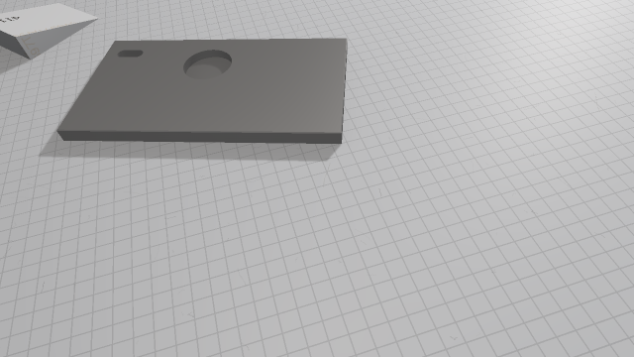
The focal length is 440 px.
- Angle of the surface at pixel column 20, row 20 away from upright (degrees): 73
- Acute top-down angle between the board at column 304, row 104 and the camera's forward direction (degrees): 81
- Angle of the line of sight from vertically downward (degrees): 40
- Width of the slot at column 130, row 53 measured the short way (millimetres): 8
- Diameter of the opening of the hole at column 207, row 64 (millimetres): 32
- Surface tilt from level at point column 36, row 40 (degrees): 90
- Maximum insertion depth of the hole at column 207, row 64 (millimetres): 6
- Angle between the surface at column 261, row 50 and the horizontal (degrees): 0
